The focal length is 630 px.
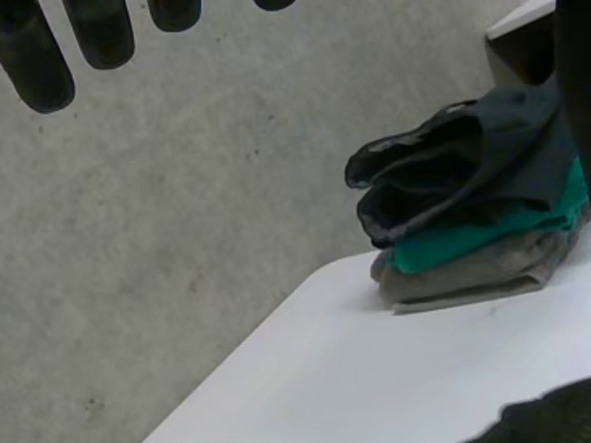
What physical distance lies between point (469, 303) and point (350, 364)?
13.5 centimetres

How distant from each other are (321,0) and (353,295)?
0.633 meters

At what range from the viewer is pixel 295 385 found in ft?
2.168

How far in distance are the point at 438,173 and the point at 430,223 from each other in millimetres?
50

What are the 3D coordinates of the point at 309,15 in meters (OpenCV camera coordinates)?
(0.026, -0.374, 1.161)

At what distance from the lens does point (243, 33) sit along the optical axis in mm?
1021

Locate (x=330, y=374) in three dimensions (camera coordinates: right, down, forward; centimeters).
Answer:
(3.6, 15.7, 64.3)

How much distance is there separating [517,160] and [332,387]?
0.275 m

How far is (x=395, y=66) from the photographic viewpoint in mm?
1342

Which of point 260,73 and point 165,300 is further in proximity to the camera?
point 260,73

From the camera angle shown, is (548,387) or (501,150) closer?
(548,387)

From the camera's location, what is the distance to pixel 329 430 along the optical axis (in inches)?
21.52

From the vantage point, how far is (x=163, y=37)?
0.897 metres

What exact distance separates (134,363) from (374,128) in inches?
27.09

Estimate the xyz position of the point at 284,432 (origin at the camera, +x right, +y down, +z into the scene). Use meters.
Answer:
(-0.011, 0.197, 0.582)

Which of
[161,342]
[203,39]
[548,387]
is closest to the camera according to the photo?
[548,387]

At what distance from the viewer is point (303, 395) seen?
63.3cm

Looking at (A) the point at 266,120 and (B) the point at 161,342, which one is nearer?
(B) the point at 161,342

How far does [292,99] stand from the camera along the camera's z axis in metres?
1.071

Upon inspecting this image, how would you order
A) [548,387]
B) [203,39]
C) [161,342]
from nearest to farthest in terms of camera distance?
[548,387] → [161,342] → [203,39]

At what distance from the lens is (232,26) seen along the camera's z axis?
100.6cm

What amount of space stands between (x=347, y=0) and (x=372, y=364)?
864 millimetres

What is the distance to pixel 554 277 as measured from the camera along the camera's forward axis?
595 millimetres
